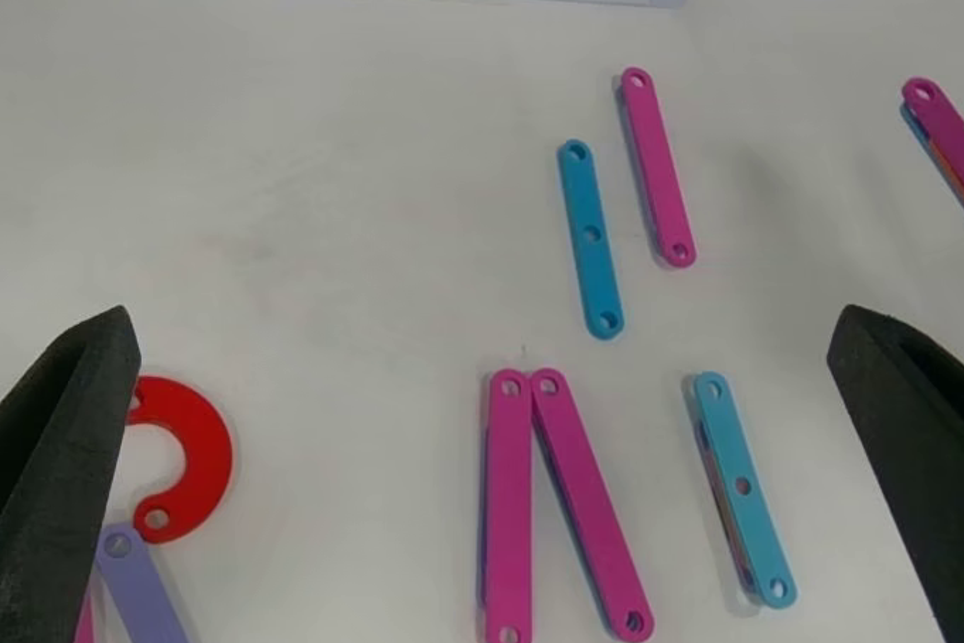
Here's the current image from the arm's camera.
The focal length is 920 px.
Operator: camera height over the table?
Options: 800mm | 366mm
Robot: 366mm
